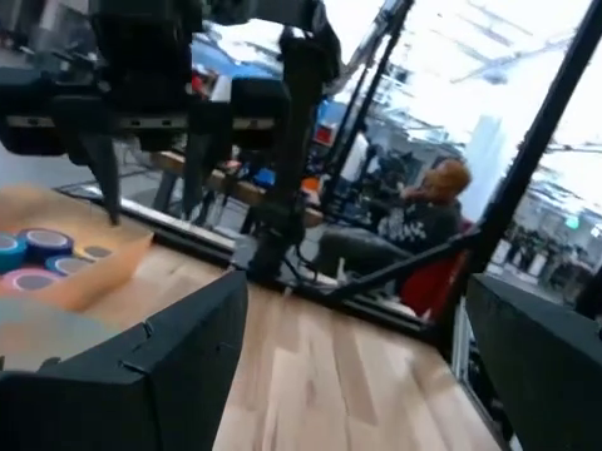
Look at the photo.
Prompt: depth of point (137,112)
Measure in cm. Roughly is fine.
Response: Approximately 28 cm

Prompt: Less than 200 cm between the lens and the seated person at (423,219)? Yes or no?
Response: No

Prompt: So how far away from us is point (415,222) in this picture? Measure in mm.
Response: Approximately 2640 mm

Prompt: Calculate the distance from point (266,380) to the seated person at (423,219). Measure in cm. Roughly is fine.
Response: Approximately 231 cm

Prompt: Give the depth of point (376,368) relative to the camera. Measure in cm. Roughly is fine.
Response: Approximately 60 cm

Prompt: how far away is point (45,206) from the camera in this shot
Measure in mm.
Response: Approximately 600 mm

